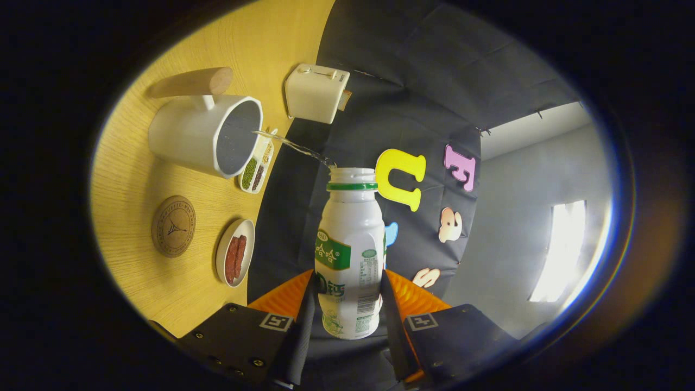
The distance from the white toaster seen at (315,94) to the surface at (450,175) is 105.6 cm.
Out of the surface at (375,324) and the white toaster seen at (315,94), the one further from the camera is the white toaster seen at (315,94).
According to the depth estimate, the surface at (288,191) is 76.4 cm from the camera.
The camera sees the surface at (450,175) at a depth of 109.8 cm.
